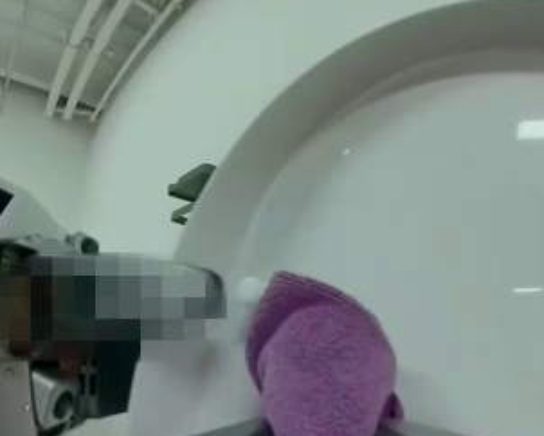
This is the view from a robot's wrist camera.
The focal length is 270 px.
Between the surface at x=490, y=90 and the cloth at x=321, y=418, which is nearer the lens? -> The cloth at x=321, y=418.
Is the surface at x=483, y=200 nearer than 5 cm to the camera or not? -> Nope.
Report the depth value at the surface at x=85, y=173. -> ~226.5 cm.
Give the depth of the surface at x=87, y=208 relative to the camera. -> ~188.9 cm.
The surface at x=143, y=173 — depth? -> ~111.4 cm.
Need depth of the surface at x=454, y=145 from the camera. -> ~13.3 cm.
